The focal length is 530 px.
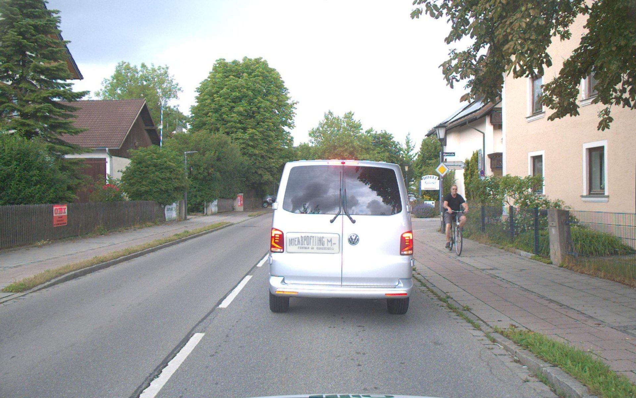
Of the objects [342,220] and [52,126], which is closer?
[342,220]

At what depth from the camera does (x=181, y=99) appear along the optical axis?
1941 inches

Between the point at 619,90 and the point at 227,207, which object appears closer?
the point at 619,90

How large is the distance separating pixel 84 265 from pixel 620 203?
13.6 m

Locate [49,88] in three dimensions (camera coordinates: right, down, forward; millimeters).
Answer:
(-9072, -3399, 17726)

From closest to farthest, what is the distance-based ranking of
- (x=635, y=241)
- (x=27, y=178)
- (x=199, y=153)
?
(x=635, y=241)
(x=27, y=178)
(x=199, y=153)

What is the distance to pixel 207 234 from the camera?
831 inches

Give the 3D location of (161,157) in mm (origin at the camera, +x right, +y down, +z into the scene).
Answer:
(-7961, -1786, 26341)

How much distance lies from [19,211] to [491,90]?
1193 centimetres

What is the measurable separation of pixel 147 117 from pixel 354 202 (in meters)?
43.5

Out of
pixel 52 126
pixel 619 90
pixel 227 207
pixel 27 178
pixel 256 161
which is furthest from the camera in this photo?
pixel 256 161

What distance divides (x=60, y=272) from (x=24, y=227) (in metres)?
5.04

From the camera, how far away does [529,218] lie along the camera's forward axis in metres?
14.7

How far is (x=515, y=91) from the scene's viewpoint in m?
21.2

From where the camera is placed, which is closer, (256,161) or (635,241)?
(635,241)

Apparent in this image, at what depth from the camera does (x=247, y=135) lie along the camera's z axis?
4892 centimetres

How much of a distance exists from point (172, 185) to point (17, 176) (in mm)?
11140

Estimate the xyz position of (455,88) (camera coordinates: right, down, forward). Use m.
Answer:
(2.04, -1.58, 8.24)

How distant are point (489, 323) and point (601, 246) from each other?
748 centimetres

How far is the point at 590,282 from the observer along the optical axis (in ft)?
29.6

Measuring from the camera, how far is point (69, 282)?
372 inches

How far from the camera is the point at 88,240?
16.8 meters

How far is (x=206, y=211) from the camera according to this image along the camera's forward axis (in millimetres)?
38311
